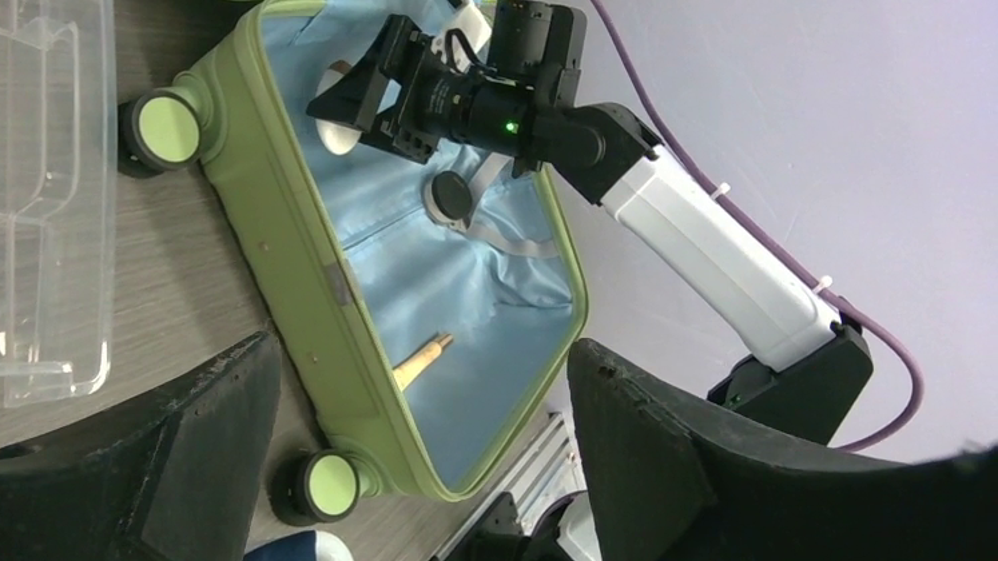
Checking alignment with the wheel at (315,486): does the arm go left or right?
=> Left
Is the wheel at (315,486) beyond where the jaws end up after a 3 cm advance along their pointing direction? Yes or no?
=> Yes
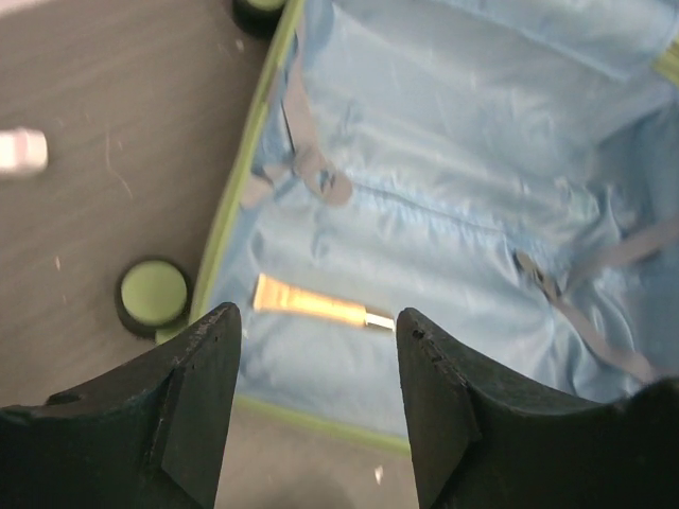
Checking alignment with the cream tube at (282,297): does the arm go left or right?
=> Left
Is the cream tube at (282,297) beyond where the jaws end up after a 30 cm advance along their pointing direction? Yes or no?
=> No
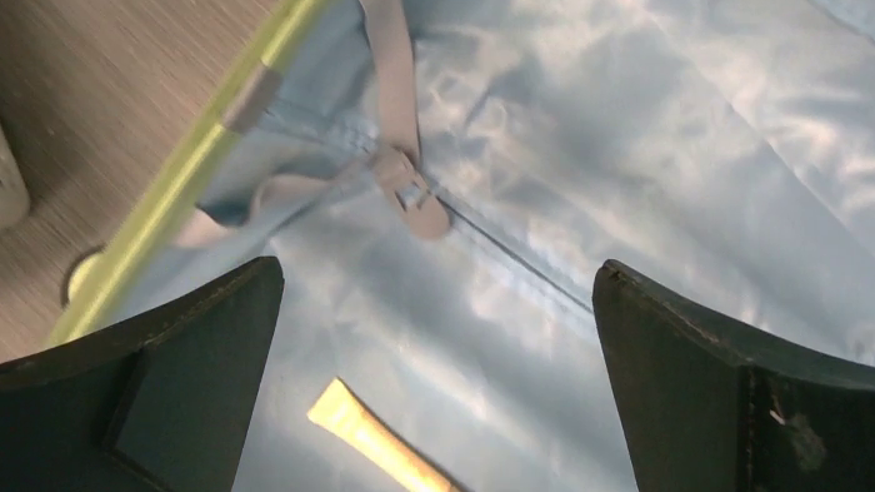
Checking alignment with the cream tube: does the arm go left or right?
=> Left
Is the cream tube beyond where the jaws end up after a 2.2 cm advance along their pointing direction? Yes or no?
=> Yes
